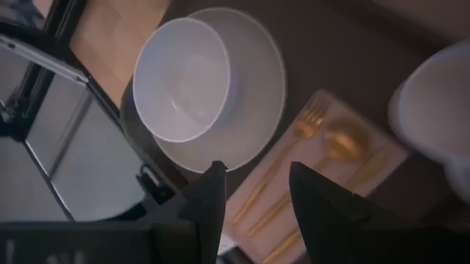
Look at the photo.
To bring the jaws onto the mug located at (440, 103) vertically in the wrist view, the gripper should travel 1.2 centimetres up.
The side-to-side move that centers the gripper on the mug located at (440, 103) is 15.2 centimetres to the right.
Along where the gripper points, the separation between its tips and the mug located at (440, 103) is 8.6 centimetres.
